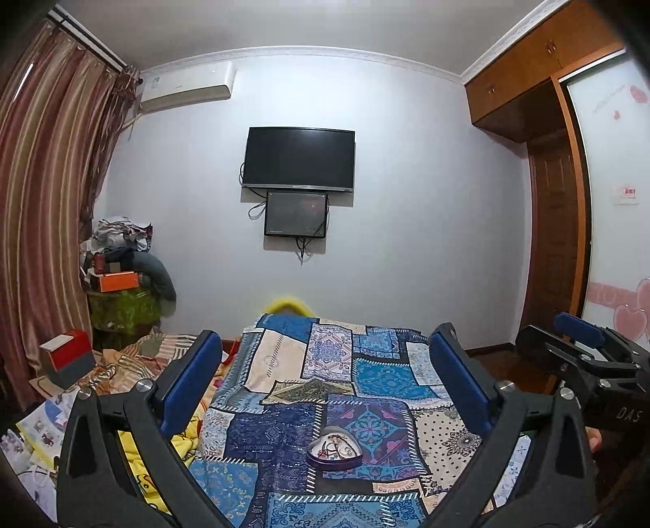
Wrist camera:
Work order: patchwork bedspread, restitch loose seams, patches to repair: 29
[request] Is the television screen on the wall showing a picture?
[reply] No
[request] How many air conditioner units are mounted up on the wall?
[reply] There is one air conditioner unit on the wall.
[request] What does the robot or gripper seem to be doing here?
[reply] It seems to be reaching over the bed towards a small container of trinkets, perhaps to handle it.
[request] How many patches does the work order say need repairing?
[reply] The work order says 29 patches need repairing.
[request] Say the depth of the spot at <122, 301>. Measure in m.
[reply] ~1.13 m.
